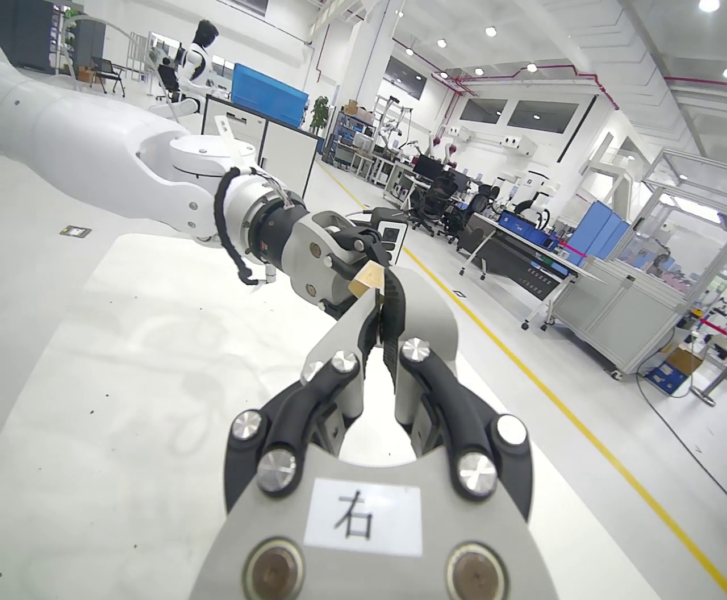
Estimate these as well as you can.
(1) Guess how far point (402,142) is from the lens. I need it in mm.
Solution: 5912 millimeters.
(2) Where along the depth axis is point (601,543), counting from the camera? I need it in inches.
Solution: 10.9 inches.
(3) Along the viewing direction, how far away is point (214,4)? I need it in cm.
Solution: 449.3 centimeters.
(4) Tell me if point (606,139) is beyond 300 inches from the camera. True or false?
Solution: False.
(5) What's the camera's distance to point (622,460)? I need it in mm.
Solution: 1402 millimeters.
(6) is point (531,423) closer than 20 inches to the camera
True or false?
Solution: False.
